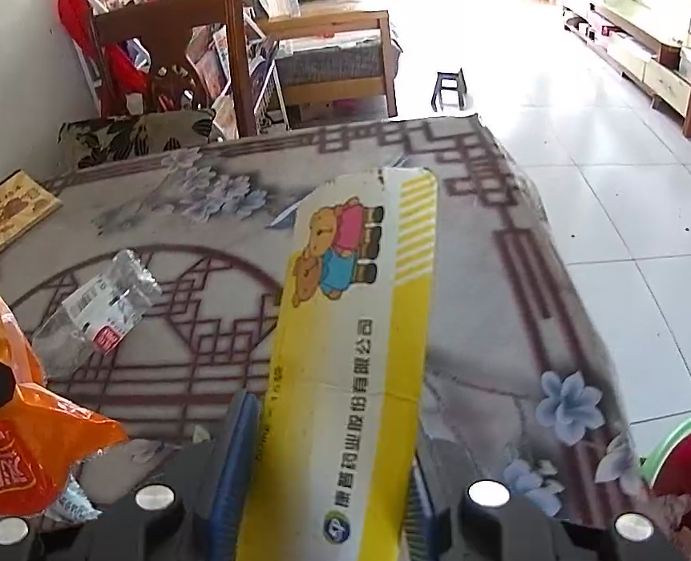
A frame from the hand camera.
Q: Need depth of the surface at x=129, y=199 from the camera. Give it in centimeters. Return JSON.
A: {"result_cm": 63}
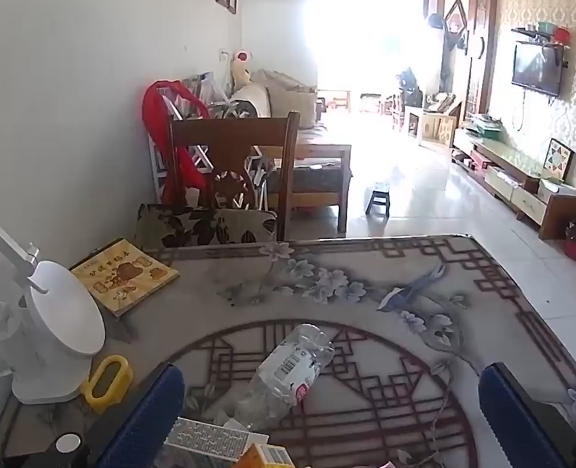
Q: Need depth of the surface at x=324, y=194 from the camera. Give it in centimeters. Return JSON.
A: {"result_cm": 229}
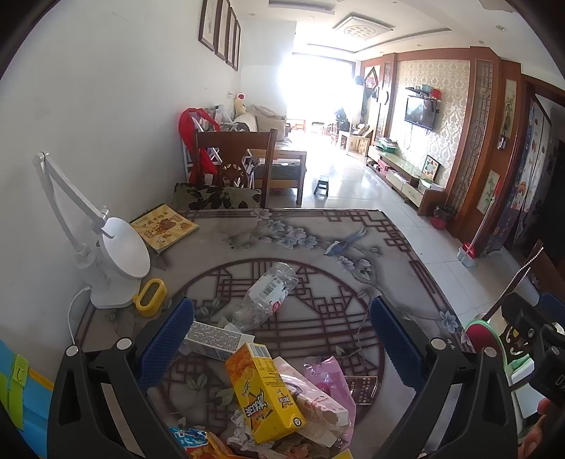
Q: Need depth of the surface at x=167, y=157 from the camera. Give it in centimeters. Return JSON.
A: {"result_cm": 85}
